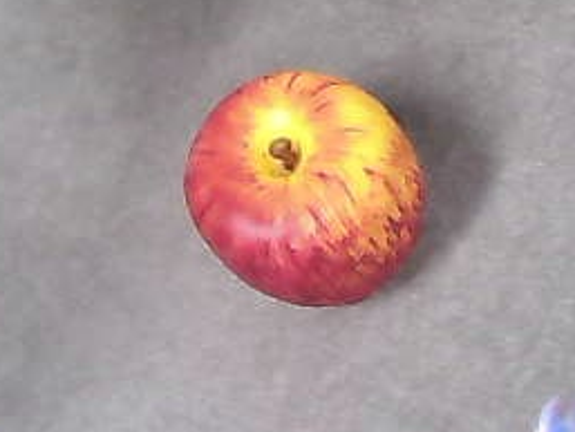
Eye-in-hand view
Which is at a greater distance from the camera, the spot at pixel x=473, y=377 or the spot at pixel x=95, y=191?
Answer:
Looks like the spot at pixel x=95, y=191.
Say the depth of the spot at pixel x=86, y=110.
Answer:
40.5 cm, roughly.
what is distance of the spot at pixel x=504, y=211 to the camera
Answer:
Close to 34.2 cm.
How distant is the spot at pixel x=86, y=110 from the spot at pixel x=95, y=191?
Answer:
That's roughly 3.6 cm.
Work out how far the spot at pixel x=213, y=124 is from the camera's viewpoint.
Answer:
Roughly 31.6 cm.
